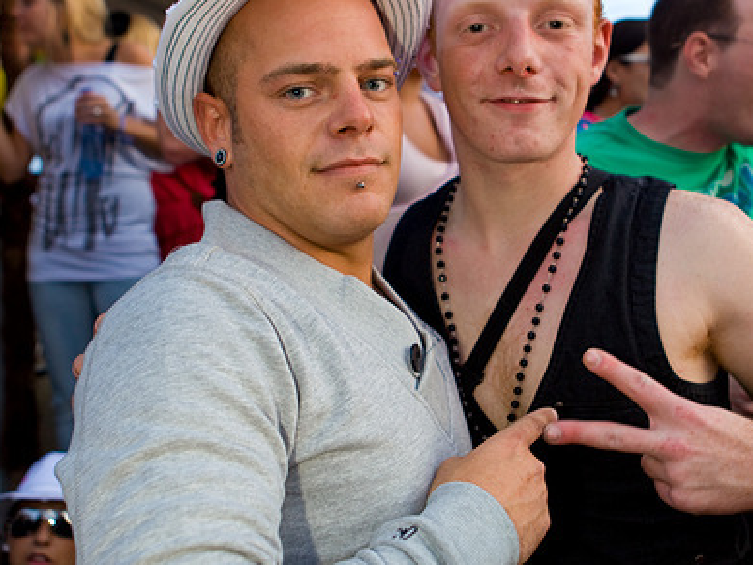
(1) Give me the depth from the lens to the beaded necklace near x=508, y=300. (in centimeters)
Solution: 109.8
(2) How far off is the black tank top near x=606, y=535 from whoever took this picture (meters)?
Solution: 1.044
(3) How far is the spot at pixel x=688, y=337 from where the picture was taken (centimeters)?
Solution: 103.1
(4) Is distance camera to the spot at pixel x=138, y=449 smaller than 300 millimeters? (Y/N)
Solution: N
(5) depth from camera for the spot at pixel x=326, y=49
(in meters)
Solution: 0.924
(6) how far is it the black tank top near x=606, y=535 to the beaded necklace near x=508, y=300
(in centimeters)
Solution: 24.2
